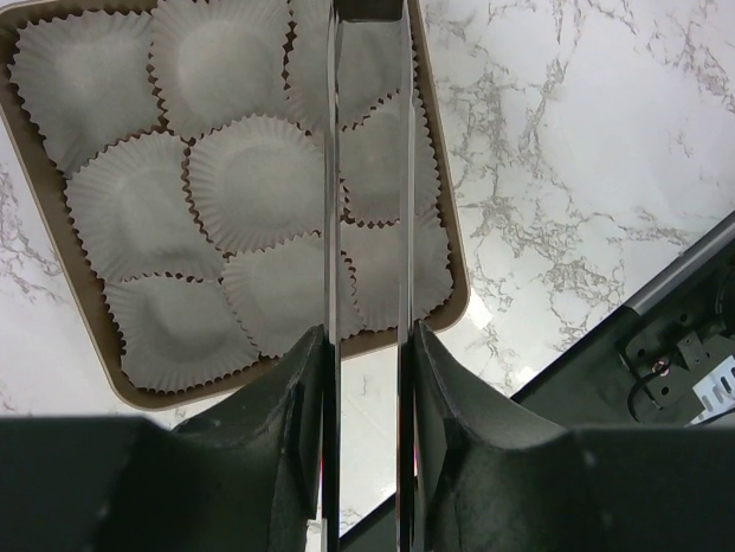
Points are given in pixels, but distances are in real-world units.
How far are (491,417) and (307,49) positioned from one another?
0.21m

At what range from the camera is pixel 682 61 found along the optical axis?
29.8 cm

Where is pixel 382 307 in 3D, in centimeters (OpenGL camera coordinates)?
(0.9, -1.8, -26.6)

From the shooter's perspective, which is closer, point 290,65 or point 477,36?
point 290,65

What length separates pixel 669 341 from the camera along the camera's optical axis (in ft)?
1.08

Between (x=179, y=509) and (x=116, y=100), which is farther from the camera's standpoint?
(x=116, y=100)

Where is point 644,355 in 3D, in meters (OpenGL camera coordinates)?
(0.200, -0.058, -0.329)

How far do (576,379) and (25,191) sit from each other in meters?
0.36

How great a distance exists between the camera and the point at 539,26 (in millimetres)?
277

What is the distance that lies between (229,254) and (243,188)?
3.5 centimetres

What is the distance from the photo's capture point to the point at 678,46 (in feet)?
0.97

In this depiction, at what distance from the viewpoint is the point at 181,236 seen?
0.807 feet

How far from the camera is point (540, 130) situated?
290 millimetres

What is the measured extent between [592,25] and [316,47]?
0.576 feet

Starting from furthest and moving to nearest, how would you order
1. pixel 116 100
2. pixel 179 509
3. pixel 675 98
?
pixel 675 98 > pixel 116 100 > pixel 179 509

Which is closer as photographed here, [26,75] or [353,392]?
[26,75]

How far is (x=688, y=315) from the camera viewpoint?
1.078 feet

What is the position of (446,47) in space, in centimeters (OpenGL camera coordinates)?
(4.6, 13.3, -27.0)

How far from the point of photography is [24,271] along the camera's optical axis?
25.4cm

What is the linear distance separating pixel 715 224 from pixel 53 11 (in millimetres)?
413

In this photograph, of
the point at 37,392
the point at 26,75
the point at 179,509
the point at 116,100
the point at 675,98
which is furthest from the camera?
the point at 675,98

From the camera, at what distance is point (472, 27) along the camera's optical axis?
270 millimetres

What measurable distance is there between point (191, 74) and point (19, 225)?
0.12m
